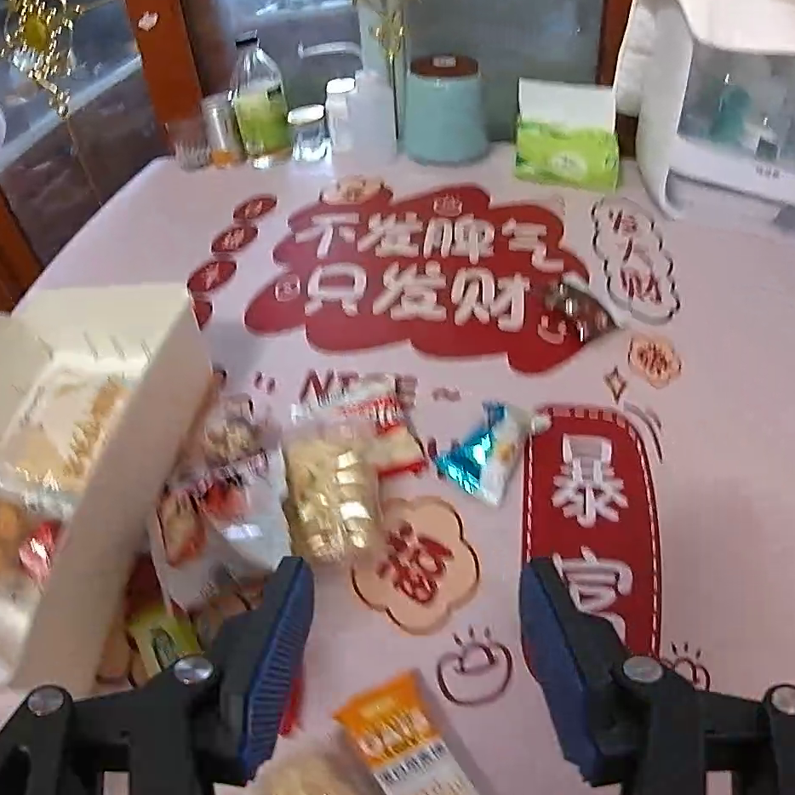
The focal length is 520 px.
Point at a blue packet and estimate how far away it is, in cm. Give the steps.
Pixel: (483, 453)
Opposite edges: (461, 491), (511, 406)
Apparent span = sqrt((511 - 461)**2 + (491 - 406)**2) = 99 px
Actual span ~ 6.6 cm
Distance = focal length * actual span / apparent span = 520 * 6.6 / 99 = 34.7 cm
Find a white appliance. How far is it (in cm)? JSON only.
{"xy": [736, 120], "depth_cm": 41.3}
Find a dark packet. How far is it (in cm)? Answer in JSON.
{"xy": [576, 306], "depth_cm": 42.5}
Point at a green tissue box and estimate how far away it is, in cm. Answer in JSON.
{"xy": [566, 146], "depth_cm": 53.6}
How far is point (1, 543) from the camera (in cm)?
29.5
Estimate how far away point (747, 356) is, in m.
0.409
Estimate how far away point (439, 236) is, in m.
0.518
